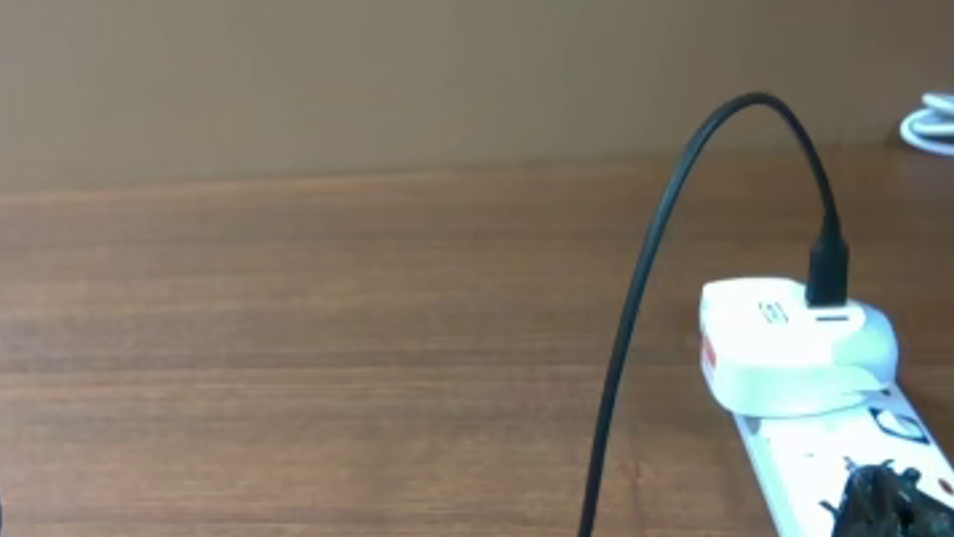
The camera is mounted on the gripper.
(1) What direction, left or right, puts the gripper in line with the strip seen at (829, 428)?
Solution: Right.
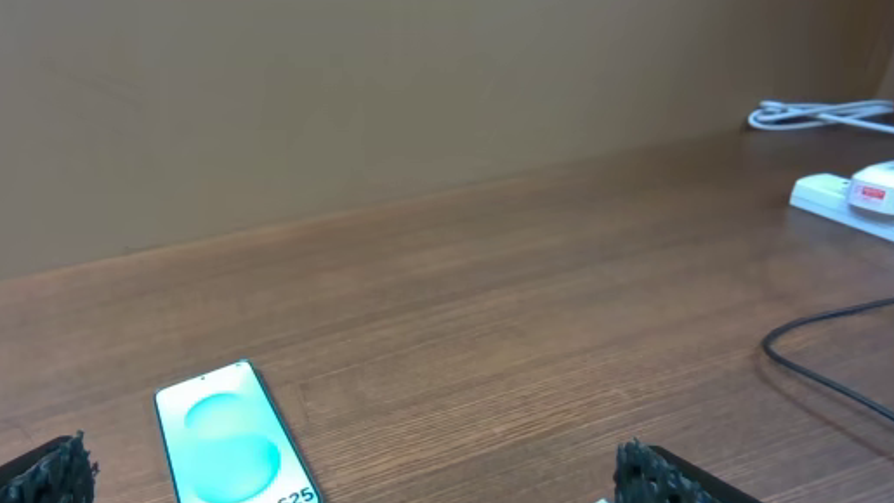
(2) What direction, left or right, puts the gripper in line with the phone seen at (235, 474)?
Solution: Left.
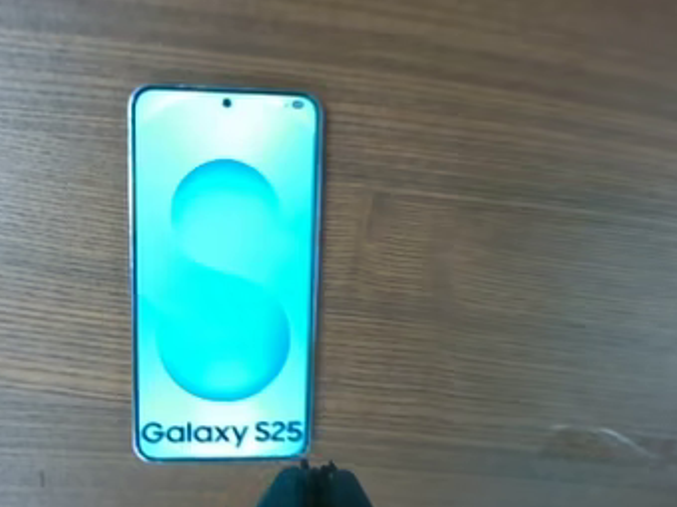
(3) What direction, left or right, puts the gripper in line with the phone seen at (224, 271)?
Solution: Left.
